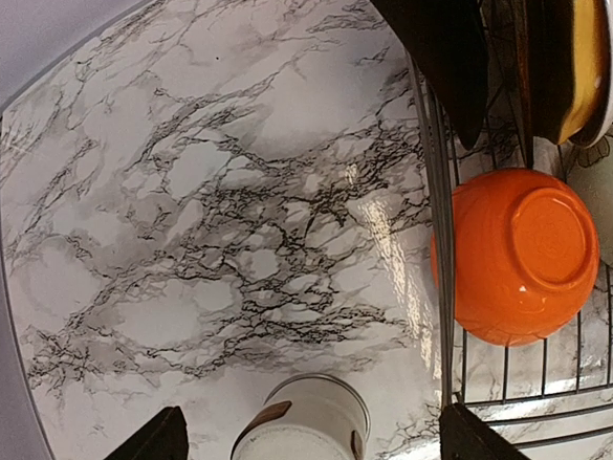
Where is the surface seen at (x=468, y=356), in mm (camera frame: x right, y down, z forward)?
(113, 87, 217)

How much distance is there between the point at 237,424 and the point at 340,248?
0.499 ft

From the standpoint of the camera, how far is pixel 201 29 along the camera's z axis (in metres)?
0.30

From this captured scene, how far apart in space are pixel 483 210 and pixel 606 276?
0.494 feet

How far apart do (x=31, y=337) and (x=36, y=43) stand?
36.9 centimetres

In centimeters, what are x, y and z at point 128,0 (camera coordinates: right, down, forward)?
(-22.3, -29.0, 34.3)

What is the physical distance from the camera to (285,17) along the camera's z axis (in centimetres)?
29.2

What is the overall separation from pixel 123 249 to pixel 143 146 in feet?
0.31

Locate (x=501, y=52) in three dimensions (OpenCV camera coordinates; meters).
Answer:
(0.169, -0.157, 0.252)

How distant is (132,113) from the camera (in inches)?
11.75

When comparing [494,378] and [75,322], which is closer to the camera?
[494,378]

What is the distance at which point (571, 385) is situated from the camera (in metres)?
0.20

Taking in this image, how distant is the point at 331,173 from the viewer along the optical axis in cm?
25.6

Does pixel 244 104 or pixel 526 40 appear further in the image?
pixel 244 104

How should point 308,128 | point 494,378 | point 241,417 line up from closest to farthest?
1. point 494,378
2. point 241,417
3. point 308,128

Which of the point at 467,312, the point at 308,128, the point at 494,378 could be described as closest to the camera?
the point at 467,312

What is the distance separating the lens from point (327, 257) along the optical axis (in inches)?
9.67

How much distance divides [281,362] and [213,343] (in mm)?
53

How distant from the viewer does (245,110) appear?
0.911 ft

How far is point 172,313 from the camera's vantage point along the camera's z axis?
0.841 ft

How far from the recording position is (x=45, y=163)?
310 mm

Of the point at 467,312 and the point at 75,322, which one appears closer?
the point at 467,312

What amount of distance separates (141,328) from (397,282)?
20.2 centimetres
